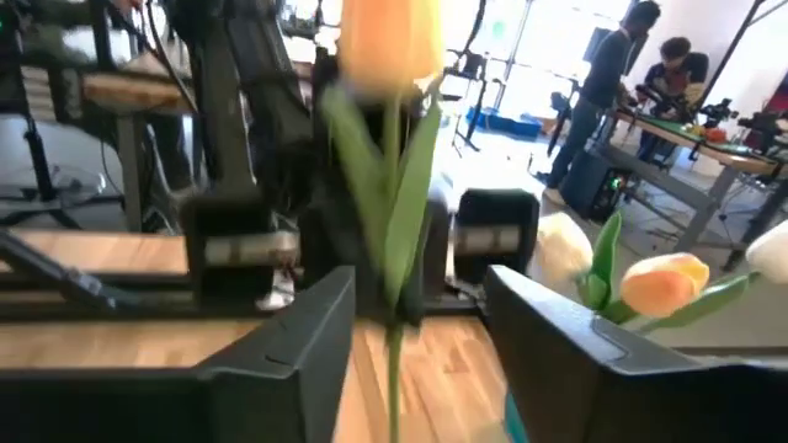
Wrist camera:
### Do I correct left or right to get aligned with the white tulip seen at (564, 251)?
right

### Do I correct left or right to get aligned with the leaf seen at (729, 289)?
right

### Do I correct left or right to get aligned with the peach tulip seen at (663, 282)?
right

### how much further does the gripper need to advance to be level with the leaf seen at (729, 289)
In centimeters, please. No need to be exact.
15 cm

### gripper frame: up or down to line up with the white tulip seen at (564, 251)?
down

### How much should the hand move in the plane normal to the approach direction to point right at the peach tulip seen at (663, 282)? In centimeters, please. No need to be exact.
right 13 cm, down 5 cm

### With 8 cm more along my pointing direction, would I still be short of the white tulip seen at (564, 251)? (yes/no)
yes

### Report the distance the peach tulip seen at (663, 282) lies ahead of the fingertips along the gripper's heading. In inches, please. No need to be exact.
3 in

